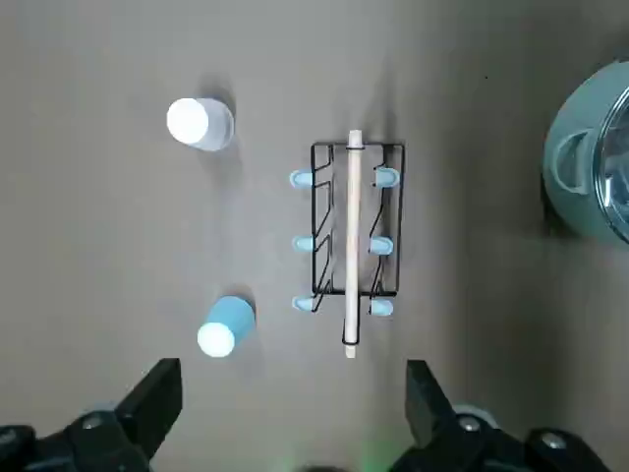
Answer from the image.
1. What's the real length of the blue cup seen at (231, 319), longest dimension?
3.9in
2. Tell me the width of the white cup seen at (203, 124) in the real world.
2.6in
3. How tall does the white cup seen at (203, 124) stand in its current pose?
3.2in
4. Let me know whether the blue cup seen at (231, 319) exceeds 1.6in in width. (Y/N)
Y
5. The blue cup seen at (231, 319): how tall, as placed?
3.4in
